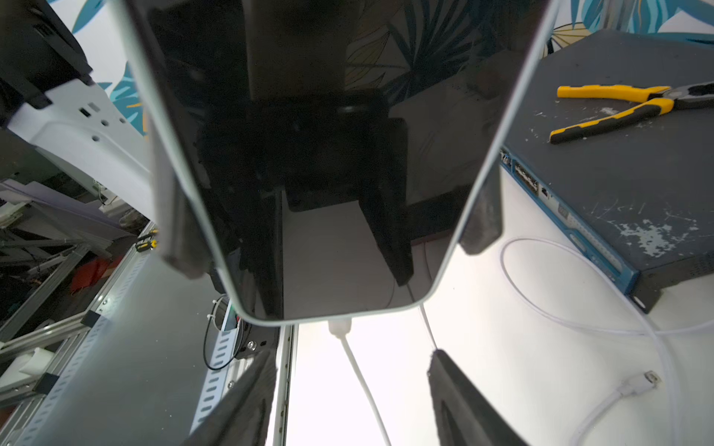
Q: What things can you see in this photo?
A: A glossy dark-screened device, pliers, white cables, a dark grey flat-topped piece of equipment, a white table and metal framing.
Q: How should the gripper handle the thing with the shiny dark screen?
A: Hold it gently by its edges so the glossy screen isn't scratched or cracked.
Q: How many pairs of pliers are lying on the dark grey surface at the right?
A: Just one pair.
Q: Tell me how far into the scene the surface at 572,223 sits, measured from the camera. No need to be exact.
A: 299 mm
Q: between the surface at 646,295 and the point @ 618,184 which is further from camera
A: the point @ 618,184
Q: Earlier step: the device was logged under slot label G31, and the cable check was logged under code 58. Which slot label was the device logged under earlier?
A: Slot label G31.
